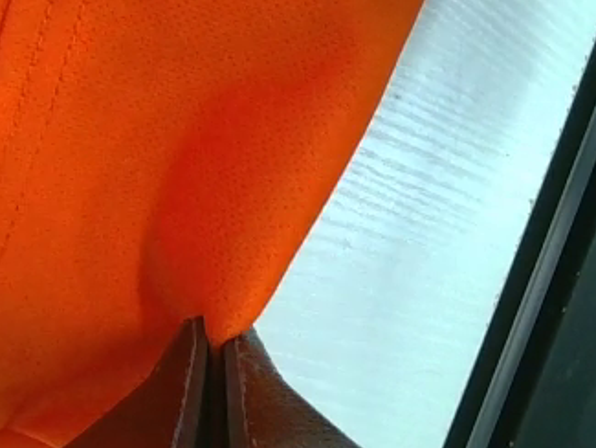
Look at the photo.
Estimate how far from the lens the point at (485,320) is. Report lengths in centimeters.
27.9 centimeters.
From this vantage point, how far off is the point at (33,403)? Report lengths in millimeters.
164 millimeters.
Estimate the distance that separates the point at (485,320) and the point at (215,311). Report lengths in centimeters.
15.9 centimeters.
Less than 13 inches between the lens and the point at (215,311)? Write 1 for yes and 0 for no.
1
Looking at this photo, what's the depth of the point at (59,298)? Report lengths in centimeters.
16.3 centimeters.
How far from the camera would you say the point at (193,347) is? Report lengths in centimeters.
12.4 centimeters.
